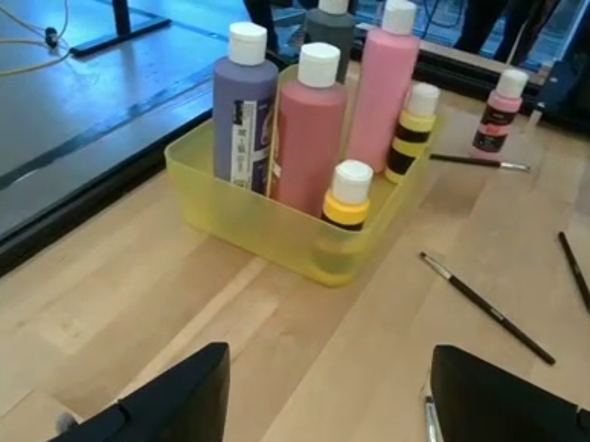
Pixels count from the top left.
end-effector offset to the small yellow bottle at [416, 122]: Right 11.7 cm, up 3.5 cm and forward 40.4 cm.
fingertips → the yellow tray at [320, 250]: 27.4 cm.
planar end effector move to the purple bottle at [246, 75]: Left 3.9 cm and up 7.3 cm.
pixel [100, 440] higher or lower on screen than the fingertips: Lower.
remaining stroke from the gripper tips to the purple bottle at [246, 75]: 29.1 cm.
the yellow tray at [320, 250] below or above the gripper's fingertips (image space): Above.
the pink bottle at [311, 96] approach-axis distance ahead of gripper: 26.9 cm.
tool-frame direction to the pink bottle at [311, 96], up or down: Up.
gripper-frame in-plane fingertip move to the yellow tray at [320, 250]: Right 1.7 cm and down 5.4 cm.
